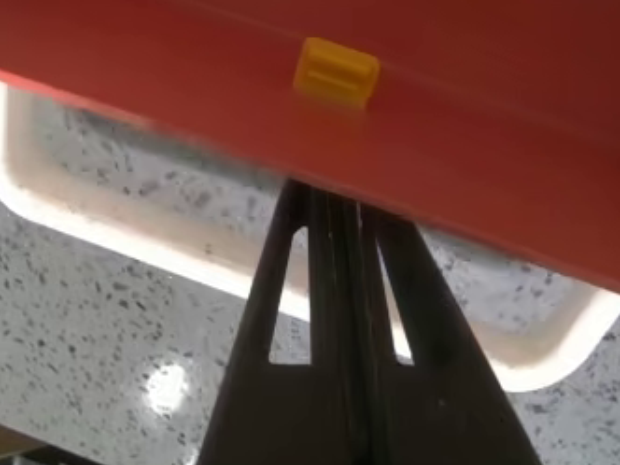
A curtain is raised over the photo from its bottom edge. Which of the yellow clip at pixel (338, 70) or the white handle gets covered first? the white handle
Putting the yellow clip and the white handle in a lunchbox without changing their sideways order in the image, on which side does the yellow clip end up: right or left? right
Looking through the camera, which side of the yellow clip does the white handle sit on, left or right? left
